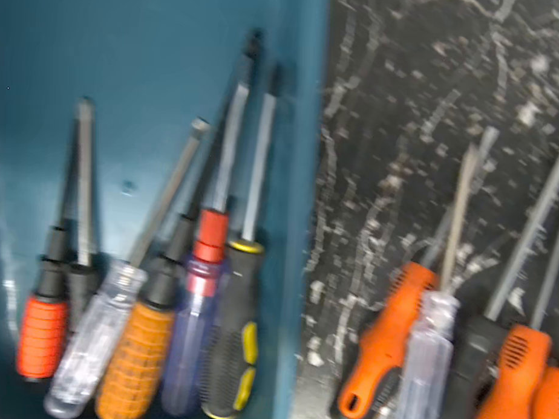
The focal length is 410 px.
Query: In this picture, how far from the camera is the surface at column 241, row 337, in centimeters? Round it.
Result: 19 centimeters.
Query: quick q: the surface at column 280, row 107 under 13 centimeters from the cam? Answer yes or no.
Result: No.
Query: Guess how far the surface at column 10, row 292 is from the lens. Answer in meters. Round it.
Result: 0.21 meters.
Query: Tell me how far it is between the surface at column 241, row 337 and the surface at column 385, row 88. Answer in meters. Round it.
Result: 0.14 meters.
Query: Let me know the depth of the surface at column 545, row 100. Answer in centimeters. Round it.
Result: 20 centimeters.
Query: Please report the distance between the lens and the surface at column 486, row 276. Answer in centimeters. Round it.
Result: 20 centimeters.
